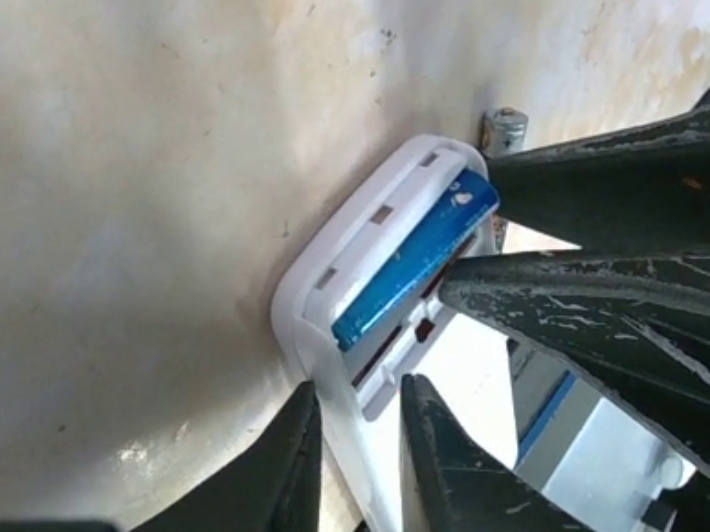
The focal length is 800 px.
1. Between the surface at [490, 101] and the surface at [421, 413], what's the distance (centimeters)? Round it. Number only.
9
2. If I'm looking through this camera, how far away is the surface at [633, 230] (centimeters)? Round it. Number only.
16
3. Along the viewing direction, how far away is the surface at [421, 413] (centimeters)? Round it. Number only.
13
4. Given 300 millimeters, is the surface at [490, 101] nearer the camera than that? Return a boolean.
true
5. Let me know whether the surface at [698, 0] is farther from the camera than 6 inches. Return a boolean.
true
